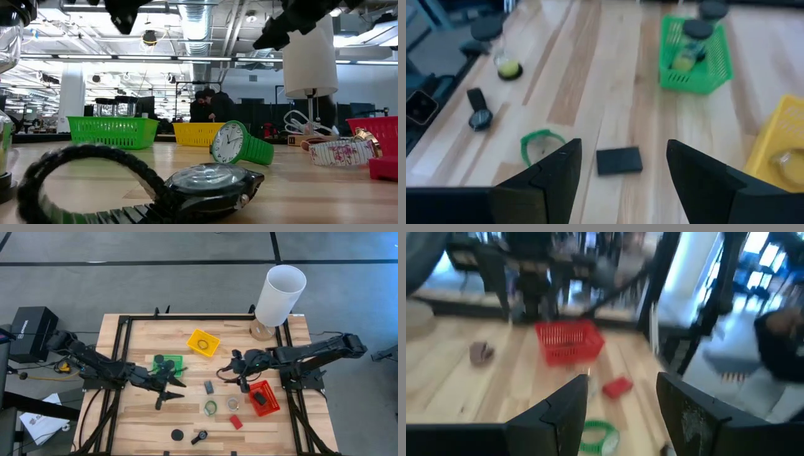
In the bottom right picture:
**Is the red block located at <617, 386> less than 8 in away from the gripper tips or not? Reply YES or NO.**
NO.

